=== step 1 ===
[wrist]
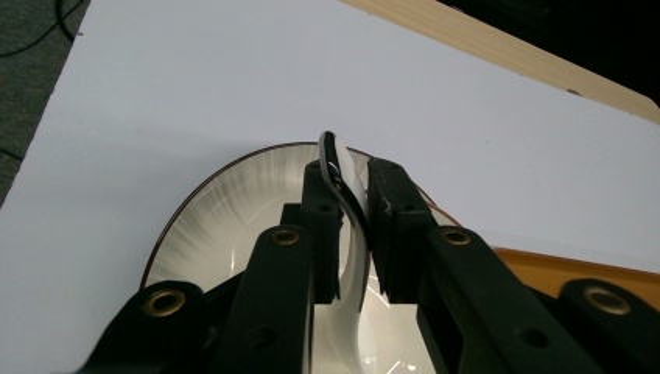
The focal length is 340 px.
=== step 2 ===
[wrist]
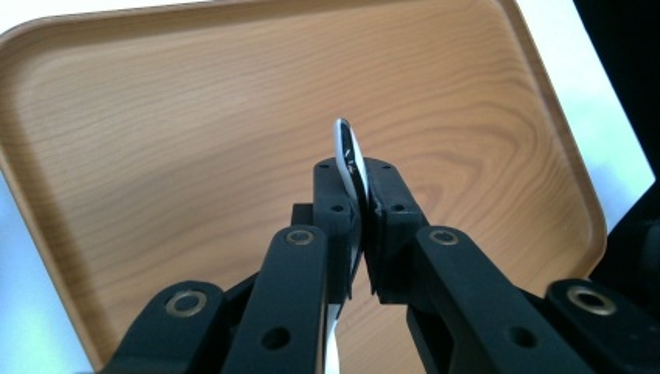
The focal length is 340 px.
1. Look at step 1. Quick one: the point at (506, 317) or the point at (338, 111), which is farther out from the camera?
The point at (338, 111).
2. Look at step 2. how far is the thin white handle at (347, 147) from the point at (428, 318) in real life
5.4 cm.
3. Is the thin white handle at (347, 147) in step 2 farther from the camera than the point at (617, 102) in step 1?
No.
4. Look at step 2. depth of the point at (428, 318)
7.4 cm.
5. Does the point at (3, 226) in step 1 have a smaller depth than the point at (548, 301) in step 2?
No.
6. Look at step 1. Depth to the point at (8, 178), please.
70.2 cm.
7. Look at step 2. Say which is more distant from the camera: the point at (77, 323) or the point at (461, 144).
The point at (461, 144).
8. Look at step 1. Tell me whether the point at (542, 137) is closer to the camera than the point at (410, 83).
No.
